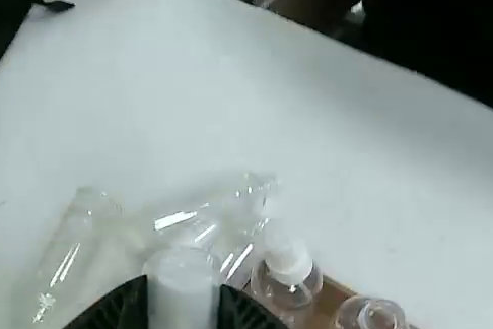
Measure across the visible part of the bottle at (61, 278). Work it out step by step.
Real size ~ 12.6 cm
Edges: (35, 323), (110, 199)
Size in pixels = sqrt((110 - 35)**2 + (323 - 199)**2) = 145 px
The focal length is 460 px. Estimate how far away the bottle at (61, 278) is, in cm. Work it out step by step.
Depth = focal length * real size / size in pixels = 460 * 12.6 / 145 = 40.0 cm
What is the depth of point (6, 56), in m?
0.534
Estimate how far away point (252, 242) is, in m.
0.388
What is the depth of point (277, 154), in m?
0.426
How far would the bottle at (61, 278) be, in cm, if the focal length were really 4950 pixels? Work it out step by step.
Depth = focal length * real size / size in pixels = 4950 * 12.6 / 145 = 430.1 cm
